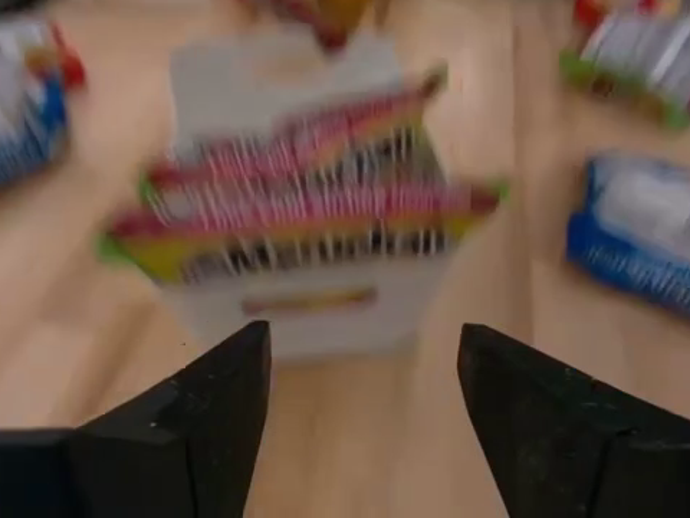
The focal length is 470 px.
1. When the blue-white packet at (673, 236) is moved to the blue packet at (12, 158), does it go right or left in the photo?
a: left
b: right
a
2. Would the gripper fingertips overshoot the blue packet at (12, 158) given a forward move of 0.16 meters?
a: Yes
b: No
b
3. Will moving the gripper forward by 0.3 meters overshoot the blue-white packet at (673, 236) at the fingertips?
a: No
b: Yes
b
4. The blue-white packet at (673, 236) remains still. In the picture, must the blue packet at (12, 158) travel down or up to get to it?
a: up
b: down
b
